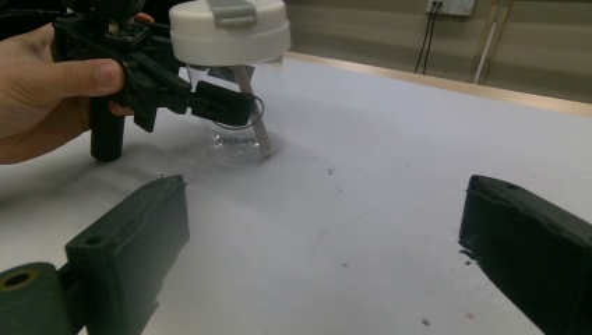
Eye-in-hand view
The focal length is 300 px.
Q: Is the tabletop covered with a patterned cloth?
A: No, the tabletop is bare.
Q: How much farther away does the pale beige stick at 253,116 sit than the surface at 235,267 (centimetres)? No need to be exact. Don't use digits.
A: five centimetres
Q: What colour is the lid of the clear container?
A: The lid is white.
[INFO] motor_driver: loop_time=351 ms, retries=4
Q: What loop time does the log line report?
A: 351 ms
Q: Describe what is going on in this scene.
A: A hand at the left holds a dark gripper device up against a clear container with a lid, which stands on a table. Two dark gripper jaws reach in from the lower left and lower right, and there is a wall with a socket and cables in the background.
